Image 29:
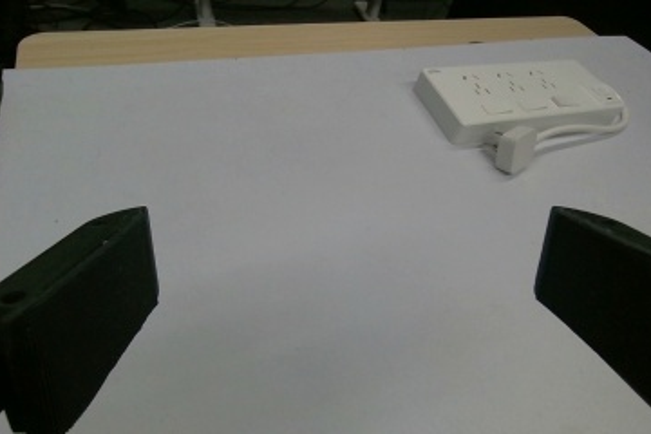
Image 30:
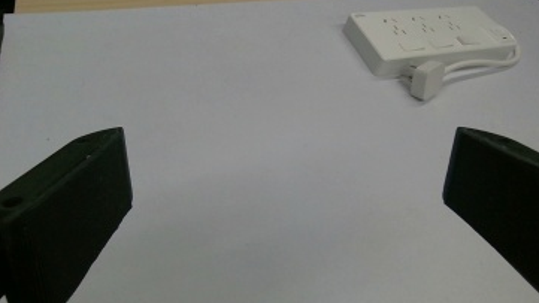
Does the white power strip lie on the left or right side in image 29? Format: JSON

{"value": "right"}

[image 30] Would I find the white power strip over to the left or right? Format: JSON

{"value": "right"}

